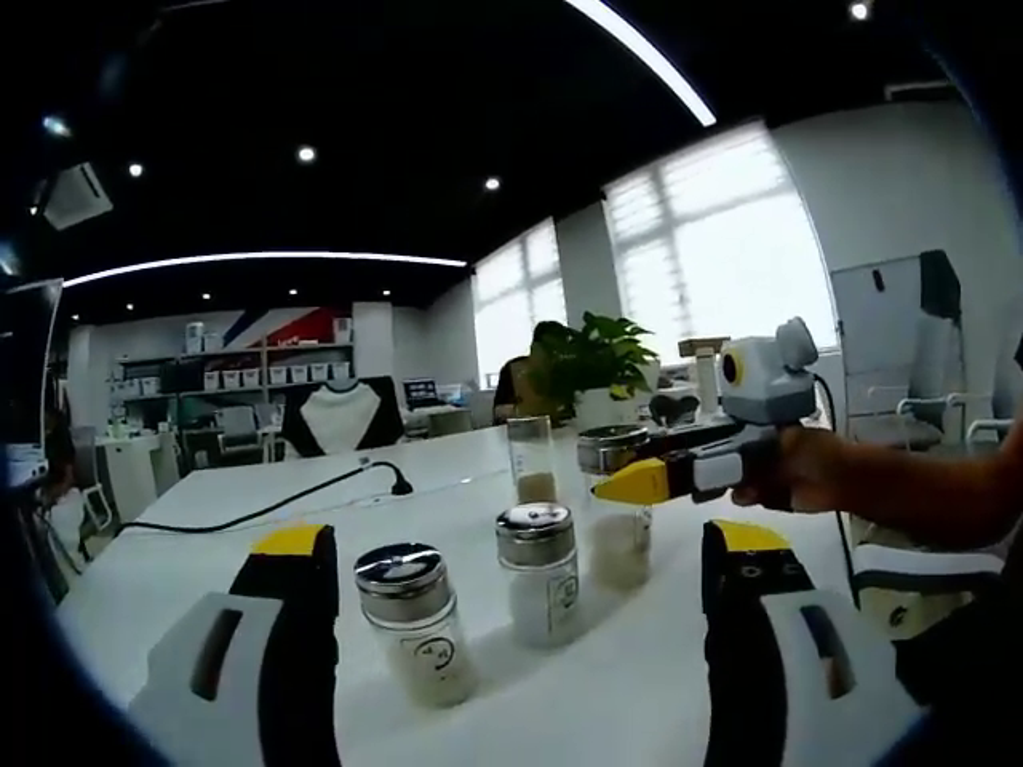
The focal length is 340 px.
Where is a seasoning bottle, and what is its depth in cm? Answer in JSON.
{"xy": [406, 595], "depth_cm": 11.3}
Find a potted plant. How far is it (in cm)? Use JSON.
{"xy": [587, 368], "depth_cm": 98.4}
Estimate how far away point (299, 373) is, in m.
4.045
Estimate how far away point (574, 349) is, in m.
1.005
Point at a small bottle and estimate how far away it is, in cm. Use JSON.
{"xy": [534, 531], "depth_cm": 16.7}
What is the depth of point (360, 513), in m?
0.427
